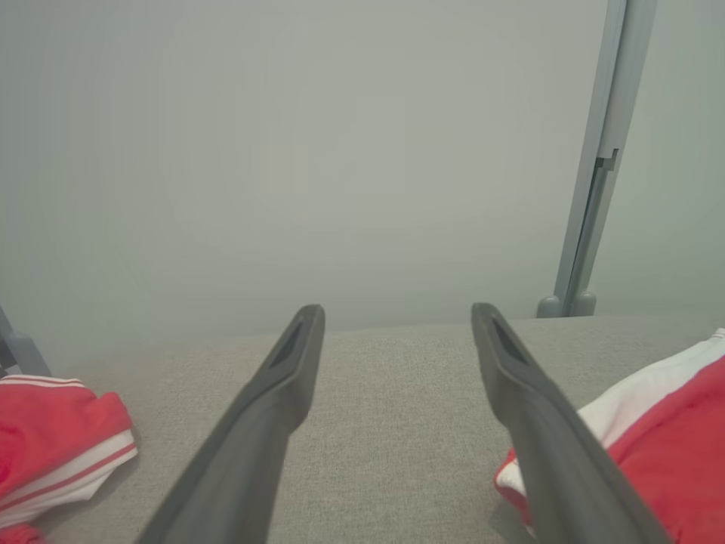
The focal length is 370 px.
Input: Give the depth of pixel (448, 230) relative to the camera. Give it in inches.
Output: 24.2 inches or so.
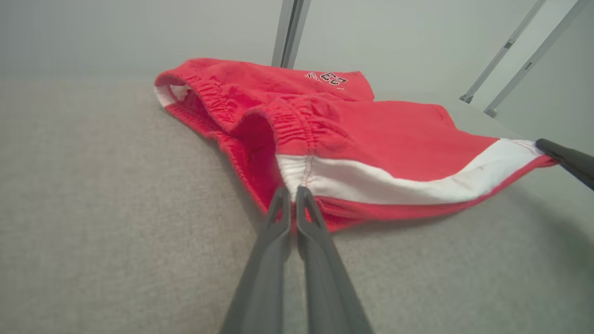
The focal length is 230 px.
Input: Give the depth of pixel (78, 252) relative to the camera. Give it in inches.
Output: 4.1 inches or so.
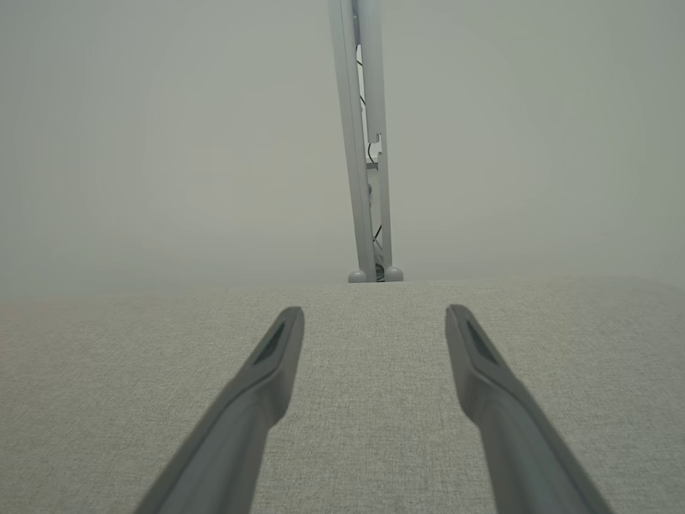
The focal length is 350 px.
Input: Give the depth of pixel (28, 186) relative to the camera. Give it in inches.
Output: 29.4 inches or so.
